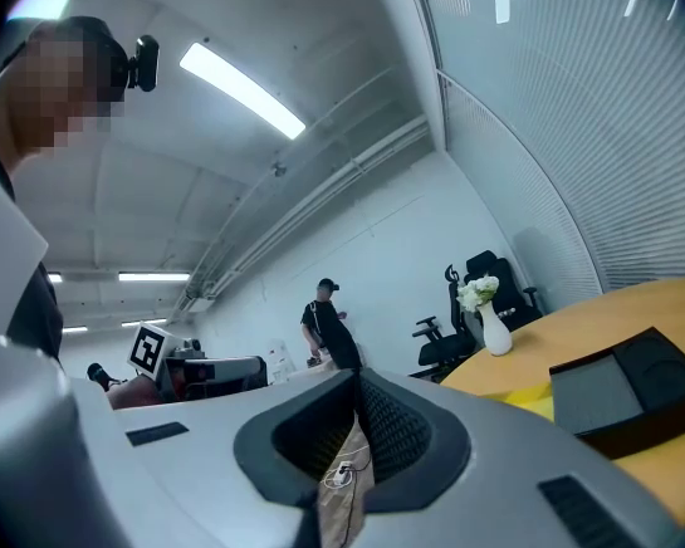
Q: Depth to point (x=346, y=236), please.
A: Around 280.8 cm.
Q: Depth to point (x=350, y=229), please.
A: Around 278.7 cm.
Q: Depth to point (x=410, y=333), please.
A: Around 227.5 cm.
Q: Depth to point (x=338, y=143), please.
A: Around 250.1 cm.
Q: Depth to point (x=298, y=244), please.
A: Around 329.2 cm.
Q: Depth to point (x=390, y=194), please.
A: Around 248.7 cm.
